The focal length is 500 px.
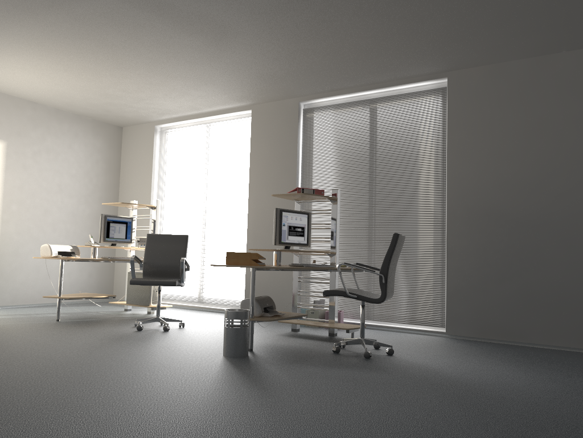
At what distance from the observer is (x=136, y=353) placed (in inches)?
161

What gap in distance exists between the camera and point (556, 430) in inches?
98.0

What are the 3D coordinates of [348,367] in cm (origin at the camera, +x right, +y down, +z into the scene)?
(43, 112, 381)

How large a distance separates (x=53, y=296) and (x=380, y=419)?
4601 mm

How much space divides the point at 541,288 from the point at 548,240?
48cm

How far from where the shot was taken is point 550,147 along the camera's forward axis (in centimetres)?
515

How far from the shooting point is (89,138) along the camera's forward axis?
27.0 feet

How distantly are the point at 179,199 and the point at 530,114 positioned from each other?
16.9 feet

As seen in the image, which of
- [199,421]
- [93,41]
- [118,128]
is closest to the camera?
[199,421]

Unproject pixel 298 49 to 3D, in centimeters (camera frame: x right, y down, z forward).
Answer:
(7, -177, 530)

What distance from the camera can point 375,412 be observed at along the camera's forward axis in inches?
106

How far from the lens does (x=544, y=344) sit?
16.5 feet

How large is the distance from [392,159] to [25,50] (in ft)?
14.2

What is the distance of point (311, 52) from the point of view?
5.37m

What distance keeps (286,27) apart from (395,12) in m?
1.02

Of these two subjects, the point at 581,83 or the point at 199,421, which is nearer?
the point at 199,421

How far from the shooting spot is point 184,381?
3.23 m

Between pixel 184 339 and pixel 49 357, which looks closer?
pixel 49 357

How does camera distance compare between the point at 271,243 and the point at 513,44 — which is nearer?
the point at 513,44

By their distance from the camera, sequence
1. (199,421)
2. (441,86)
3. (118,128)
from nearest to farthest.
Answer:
(199,421) → (441,86) → (118,128)

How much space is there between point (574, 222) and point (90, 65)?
5.56 meters

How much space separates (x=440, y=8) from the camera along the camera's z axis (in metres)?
4.36

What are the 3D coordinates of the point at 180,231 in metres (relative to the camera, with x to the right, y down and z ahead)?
(-1.78, 0.21, 8.09)
